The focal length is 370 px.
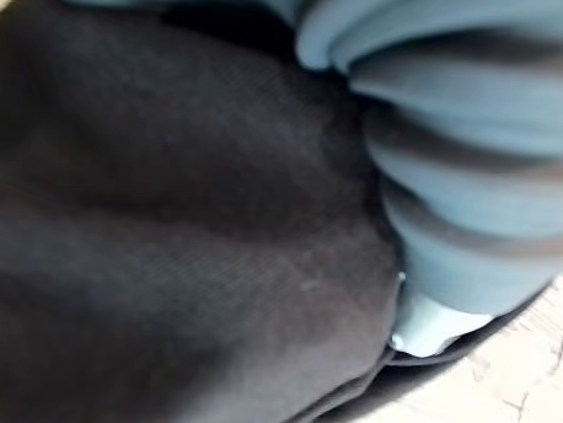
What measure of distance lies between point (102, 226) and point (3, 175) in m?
0.024

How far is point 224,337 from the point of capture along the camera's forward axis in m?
0.065

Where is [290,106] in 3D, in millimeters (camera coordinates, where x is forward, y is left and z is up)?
(68, -2, 19)

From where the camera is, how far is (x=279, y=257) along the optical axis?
0.065 metres

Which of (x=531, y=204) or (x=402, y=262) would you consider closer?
(x=531, y=204)

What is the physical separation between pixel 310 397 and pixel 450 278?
40mm

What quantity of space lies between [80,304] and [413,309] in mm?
72

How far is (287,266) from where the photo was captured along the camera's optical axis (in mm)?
66

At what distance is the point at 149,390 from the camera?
0.210 ft

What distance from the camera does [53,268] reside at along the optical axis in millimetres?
66

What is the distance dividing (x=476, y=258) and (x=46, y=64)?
87 millimetres

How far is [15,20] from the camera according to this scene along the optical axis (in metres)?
0.076

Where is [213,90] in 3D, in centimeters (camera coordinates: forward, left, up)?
(6.7, 1.2, 2.1)

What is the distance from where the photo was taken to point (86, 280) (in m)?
0.066

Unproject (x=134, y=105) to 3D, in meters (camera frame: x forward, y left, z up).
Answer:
(0.071, 0.026, 0.019)

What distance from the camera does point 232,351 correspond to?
65 millimetres

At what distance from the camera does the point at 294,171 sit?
2.75 inches

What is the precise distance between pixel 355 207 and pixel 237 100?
2.9cm

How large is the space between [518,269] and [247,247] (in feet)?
0.161
